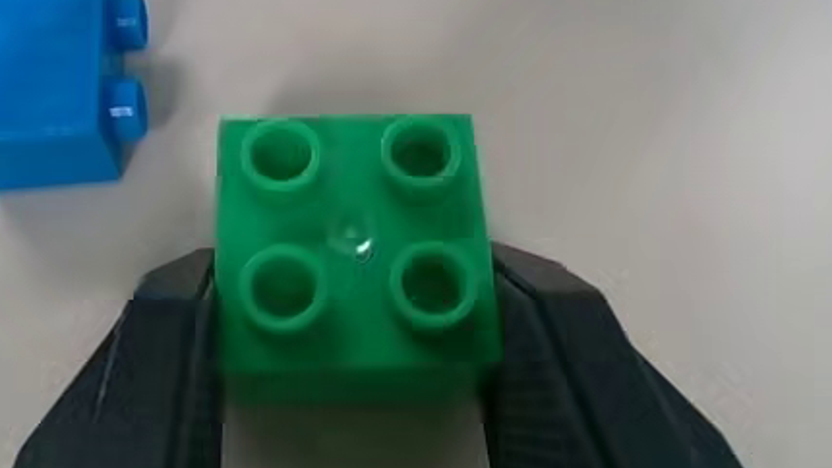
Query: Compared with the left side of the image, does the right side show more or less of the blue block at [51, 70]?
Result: less
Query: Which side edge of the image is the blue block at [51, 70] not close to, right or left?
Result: right
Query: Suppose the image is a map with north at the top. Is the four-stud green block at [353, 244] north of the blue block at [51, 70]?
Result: no
